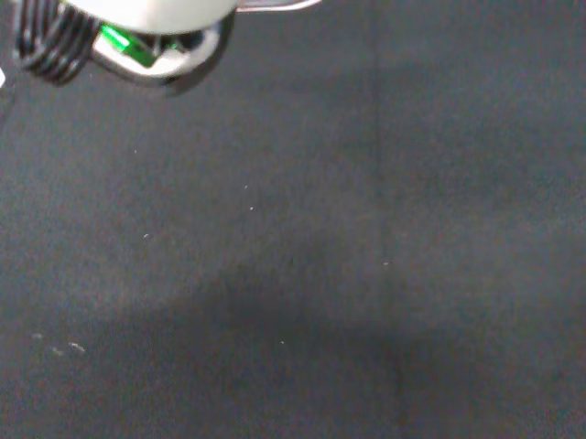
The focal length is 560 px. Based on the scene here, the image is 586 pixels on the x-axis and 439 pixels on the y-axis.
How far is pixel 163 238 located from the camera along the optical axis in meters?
0.213

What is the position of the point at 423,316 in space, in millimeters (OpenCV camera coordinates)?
(41, 31, 180)

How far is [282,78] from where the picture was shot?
0.882 ft

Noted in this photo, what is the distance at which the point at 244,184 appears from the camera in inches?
8.91

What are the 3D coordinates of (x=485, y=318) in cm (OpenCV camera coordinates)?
(6.0, 3.1, 17.7)

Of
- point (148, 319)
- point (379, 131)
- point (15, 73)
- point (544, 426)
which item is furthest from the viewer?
point (15, 73)

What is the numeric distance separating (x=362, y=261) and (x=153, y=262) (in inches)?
3.01

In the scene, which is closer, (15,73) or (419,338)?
(419,338)

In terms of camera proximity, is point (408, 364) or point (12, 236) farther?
point (12, 236)

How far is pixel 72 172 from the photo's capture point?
242 mm

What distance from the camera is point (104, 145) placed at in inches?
9.88

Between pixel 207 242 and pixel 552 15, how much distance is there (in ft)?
0.673

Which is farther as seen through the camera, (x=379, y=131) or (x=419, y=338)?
(x=379, y=131)

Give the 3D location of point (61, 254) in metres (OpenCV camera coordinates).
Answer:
(-0.088, 0.013, 0.213)

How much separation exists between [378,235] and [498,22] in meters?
0.146

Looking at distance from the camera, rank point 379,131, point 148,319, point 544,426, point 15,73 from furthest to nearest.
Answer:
point 15,73, point 379,131, point 148,319, point 544,426

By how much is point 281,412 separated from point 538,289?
0.299 ft

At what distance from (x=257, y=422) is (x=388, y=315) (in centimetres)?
5.3

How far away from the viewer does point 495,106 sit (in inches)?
9.45

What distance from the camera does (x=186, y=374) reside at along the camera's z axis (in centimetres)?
17.6

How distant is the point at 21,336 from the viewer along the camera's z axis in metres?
0.192

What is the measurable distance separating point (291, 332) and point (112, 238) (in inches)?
3.25

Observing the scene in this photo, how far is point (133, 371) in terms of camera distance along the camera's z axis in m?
0.179
